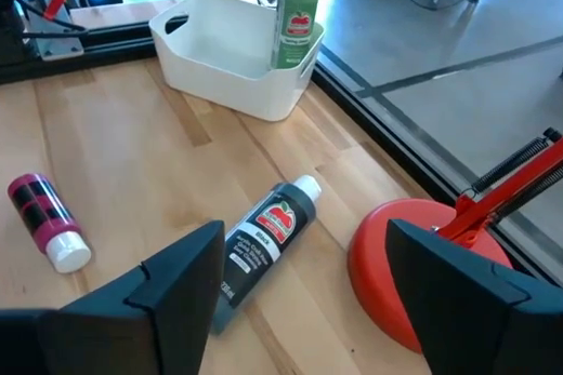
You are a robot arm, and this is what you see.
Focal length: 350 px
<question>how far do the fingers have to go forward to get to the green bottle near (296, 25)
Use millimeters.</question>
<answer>approximately 360 mm</answer>
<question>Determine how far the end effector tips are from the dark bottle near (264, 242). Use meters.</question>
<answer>approximately 0.17 m</answer>
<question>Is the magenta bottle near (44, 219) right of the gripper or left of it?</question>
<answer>left</answer>
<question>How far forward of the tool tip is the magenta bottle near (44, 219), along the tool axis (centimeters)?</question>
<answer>approximately 16 cm</answer>
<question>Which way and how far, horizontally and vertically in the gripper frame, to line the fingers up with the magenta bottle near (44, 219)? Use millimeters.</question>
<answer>204 mm left, then 77 mm down</answer>
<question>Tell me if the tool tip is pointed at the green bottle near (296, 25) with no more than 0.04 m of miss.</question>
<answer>no</answer>
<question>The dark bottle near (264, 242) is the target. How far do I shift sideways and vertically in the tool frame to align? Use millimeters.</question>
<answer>24 mm left, then 91 mm down</answer>
